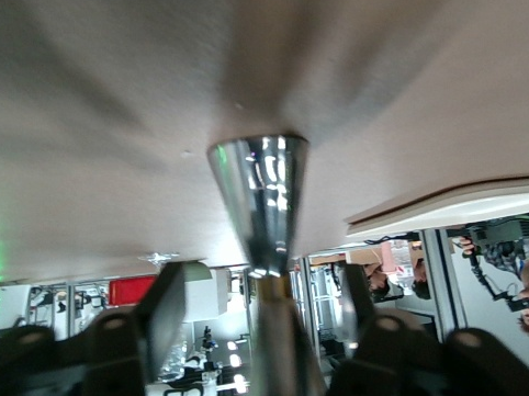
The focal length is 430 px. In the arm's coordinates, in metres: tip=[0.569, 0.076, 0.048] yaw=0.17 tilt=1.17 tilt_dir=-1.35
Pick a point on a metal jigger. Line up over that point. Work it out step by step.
Metal jigger: at (260, 201)
Where the gripper would land: (245, 158)
Offset right in the image ≈ 0.005 m
Offset up in the image ≈ 0.025 m, after correcting for the viewing angle (in raw pixels, the point is below the landing spot)
Image right, in the arm's axes = (cos(yaw), sin(yaw)) = (cos(0.17), sin(0.17)) = (0.986, 0.169)
Image up, in the arm's axes = (-sin(yaw), cos(yaw)) = (-0.169, 0.986)
Move = offset right × image right + offset up × image up = 0.005 × (0.986, 0.169) + 0.025 × (-0.169, 0.986) = (0.001, 0.025) m
Target = tip + move = (0.569, 0.076) + (0.001, 0.025) = (0.570, 0.101) m
Distance to move = √(0.001² + 0.025²) = 0.025 m
Already lined up (within 0.02 m)? 0.025 ≥ 0.02, so no
